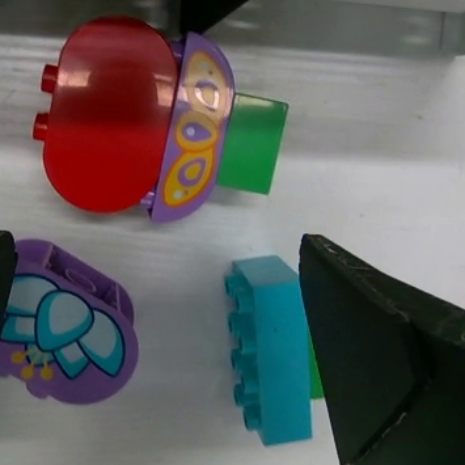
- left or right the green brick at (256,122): right
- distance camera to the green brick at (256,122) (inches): 6.8
